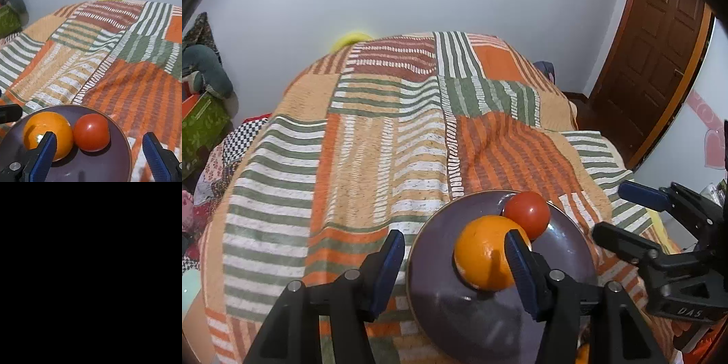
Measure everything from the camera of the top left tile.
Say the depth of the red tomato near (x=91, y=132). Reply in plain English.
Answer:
In this image, the depth of the red tomato near (x=91, y=132) is roughly 18.5 centimeters.
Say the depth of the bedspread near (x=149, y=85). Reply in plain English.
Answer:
In this image, the depth of the bedspread near (x=149, y=85) is roughly 29.5 centimeters.
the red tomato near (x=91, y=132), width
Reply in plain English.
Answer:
Side to side, the width of the red tomato near (x=91, y=132) is about 4.5 centimeters.
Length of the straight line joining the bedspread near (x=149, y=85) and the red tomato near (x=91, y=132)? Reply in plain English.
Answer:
A straight line from the bedspread near (x=149, y=85) to the red tomato near (x=91, y=132) would be 16.6 centimeters long.
